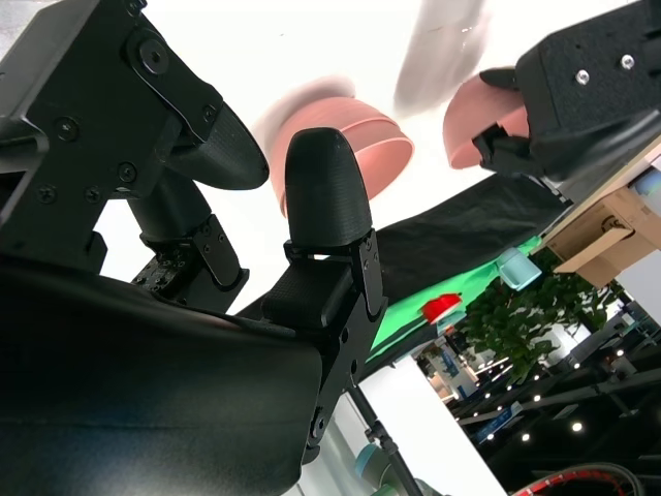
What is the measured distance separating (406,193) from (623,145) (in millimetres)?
351

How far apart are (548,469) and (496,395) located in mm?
1044

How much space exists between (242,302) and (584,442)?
6023mm

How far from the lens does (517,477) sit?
529.3 cm

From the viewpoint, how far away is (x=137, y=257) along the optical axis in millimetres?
361

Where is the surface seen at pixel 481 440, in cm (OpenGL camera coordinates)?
(201.6, -257.7, -548.4)

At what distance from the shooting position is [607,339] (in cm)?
521.7

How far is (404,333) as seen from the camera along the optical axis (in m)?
1.109

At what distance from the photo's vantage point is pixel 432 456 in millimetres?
1917

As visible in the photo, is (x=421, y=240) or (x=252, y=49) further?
(x=421, y=240)

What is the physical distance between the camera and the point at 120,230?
32.1cm

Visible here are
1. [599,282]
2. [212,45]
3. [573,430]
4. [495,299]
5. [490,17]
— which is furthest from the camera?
[573,430]

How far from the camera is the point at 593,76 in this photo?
0.869 ft

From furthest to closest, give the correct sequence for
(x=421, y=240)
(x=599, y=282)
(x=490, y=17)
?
1. (x=599, y=282)
2. (x=421, y=240)
3. (x=490, y=17)

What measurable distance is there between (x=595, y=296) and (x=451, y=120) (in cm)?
402.9

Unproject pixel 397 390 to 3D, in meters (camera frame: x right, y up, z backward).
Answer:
(0.324, -0.707, -2.065)

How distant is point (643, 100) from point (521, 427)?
6134 millimetres

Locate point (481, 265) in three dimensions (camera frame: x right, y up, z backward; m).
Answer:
(0.347, -0.033, -0.951)

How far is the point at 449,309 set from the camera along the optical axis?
965mm

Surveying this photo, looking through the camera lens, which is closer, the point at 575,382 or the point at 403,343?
the point at 403,343

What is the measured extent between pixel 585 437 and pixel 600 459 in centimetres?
36.2

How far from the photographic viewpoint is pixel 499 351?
3711mm

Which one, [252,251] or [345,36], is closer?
[345,36]
